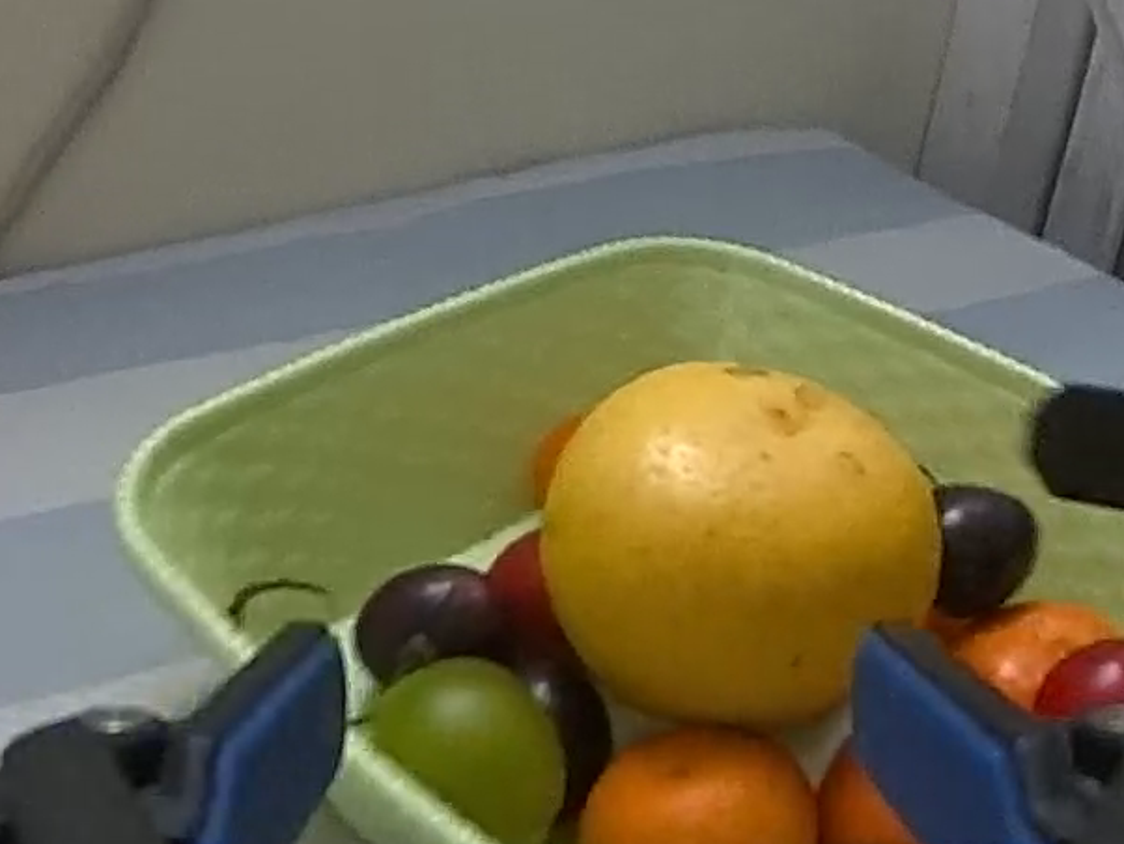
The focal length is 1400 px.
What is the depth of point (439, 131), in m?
0.48
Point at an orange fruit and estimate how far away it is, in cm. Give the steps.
Position in the image: (695, 828)
Edges: (577, 838), (816, 838)
Span in pixels = 816 - 577 = 239 px
Actual span: about 3.7 cm
Depth = focal length * actual span / span in pixels = 1400 * 3.7 / 239 = 21.7 cm
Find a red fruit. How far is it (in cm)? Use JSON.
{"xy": [1121, 667], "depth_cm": 20.7}
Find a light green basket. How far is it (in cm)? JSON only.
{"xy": [383, 449], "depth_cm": 27.9}
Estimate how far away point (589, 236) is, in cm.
46.4
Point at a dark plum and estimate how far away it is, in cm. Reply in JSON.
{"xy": [435, 609], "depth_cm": 23.7}
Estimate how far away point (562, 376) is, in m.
0.31
